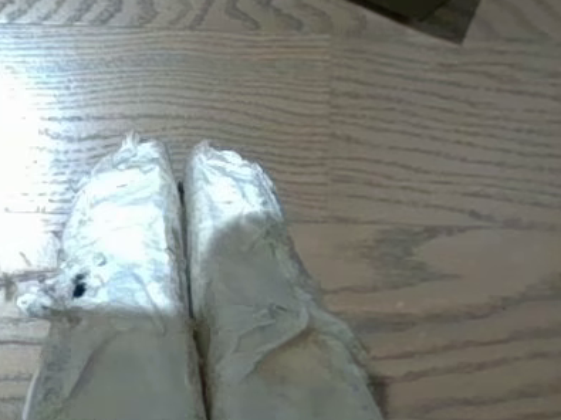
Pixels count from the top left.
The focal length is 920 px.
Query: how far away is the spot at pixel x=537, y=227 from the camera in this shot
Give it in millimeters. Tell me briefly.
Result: Around 675 millimetres.
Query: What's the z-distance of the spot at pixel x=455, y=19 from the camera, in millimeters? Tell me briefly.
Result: Somewhere near 678 millimetres.
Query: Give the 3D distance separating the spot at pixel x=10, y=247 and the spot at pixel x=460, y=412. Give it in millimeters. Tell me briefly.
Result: Approximately 328 millimetres.
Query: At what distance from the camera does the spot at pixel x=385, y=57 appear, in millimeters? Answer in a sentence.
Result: I'd estimate 667 millimetres.
